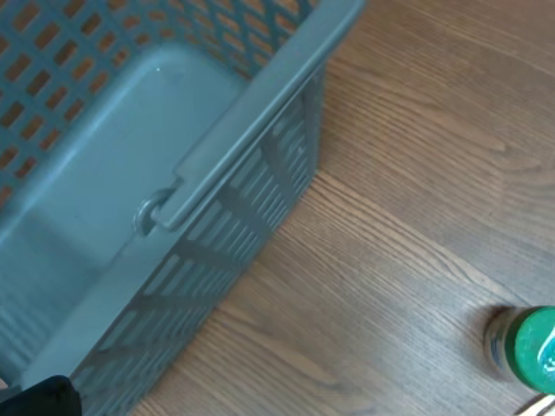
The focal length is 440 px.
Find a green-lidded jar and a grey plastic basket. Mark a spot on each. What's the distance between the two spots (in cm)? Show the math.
Green-lidded jar: pixel (543, 340), depth ~ 32.4 cm
Grey plastic basket: pixel (98, 124), depth ~ 44.5 cm
Difference in the image plane ~ 43.2 cm
Depth difference = 44.5 - 32.4 = 12.1 cm
Distance = sqrt(difference in the image plane**2 + depth difference**2) = sqrt(43.2**2 + 12.1**2) = 44.9 cm
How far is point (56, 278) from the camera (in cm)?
42.1
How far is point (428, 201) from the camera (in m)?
0.437
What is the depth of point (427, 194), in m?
0.439
